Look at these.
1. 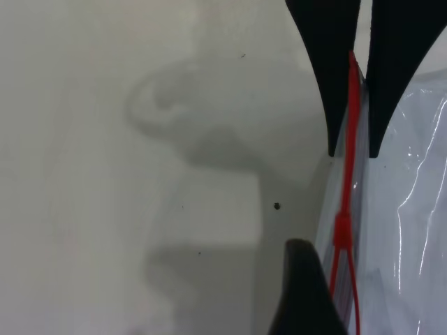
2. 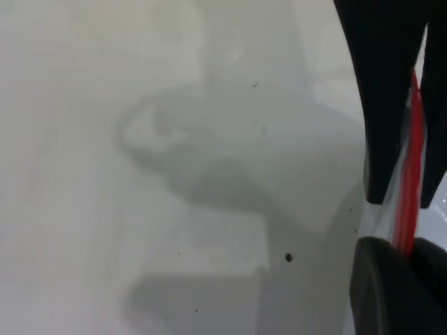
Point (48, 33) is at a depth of 290 mm.
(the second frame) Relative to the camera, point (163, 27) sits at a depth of 298 mm.
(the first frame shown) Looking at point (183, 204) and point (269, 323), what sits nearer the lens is point (269, 323).
